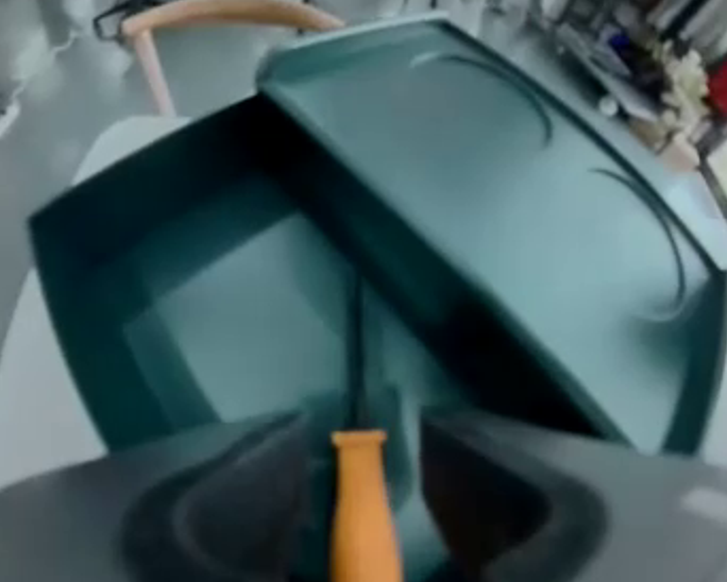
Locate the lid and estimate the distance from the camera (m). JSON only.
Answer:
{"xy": [528, 196], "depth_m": 0.122}

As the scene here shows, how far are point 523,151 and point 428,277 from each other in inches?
3.02

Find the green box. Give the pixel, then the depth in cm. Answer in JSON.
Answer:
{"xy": [92, 270], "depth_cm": 14.3}

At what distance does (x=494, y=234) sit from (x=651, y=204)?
0.11 meters

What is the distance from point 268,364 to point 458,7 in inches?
126.08

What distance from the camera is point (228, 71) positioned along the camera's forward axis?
1.26m

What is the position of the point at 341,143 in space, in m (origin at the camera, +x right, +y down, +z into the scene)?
(-0.009, -0.059, 0.119)

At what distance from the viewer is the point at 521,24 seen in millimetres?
2130

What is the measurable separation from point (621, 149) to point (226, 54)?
7.892 feet

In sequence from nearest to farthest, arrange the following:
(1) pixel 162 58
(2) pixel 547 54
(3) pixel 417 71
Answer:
(3) pixel 417 71 → (1) pixel 162 58 → (2) pixel 547 54

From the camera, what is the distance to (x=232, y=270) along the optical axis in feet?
0.55

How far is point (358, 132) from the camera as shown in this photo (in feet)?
0.40

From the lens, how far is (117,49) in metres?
1.25

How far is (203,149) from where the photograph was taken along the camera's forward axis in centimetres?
13.7

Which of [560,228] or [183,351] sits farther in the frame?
[183,351]

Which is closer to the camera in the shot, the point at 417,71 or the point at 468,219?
the point at 468,219

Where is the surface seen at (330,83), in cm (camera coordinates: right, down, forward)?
(-1.5, -9.6, 13.1)

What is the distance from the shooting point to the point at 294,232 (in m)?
0.18

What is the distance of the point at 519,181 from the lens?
0.407 feet

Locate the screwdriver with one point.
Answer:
(362, 525)
